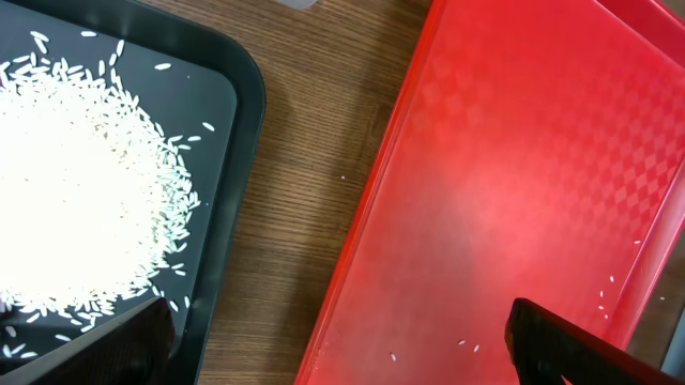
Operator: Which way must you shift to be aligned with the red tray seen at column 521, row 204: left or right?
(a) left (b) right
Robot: (b)
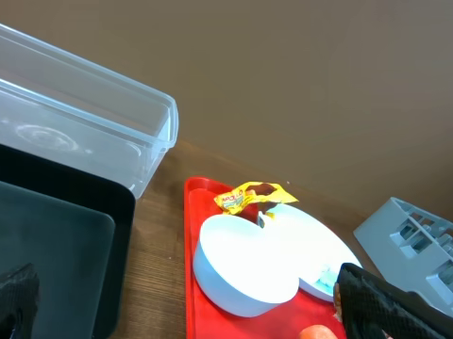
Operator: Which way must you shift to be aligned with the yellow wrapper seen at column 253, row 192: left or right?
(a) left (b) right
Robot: (b)
